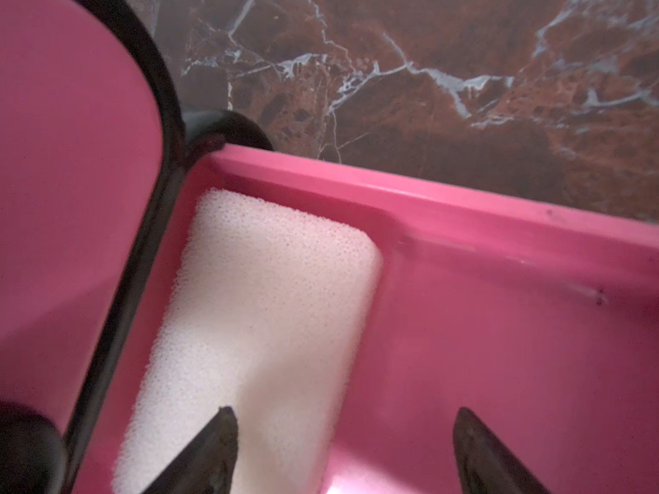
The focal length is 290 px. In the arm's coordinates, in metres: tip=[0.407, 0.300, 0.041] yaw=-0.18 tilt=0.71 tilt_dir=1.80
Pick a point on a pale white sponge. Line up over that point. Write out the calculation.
Pale white sponge: at (261, 305)
Going straight down, the gripper lands at: (361, 402)
Gap right in the image ≈ -0.027 m
Gap up in the image ≈ 0.035 m
Image right, in the arm's axes = (cos(yaw), sin(yaw)) = (cos(-0.18), sin(-0.18)) = (0.984, -0.179)
Image up, in the arm's axes = (-sin(yaw), cos(yaw)) = (0.179, 0.984)
Move = gap right × image right + gap up × image up = -0.027 × (0.984, -0.179) + 0.035 × (0.179, 0.984) = (-0.020, 0.039) m
Target = tip + move = (0.407, 0.300) + (-0.020, 0.039) = (0.387, 0.339) m
Length of the move = √((-0.020)² + 0.039²) = 0.044 m
Already lined up (within 0.02 m)? 0.044 ≥ 0.02, so no
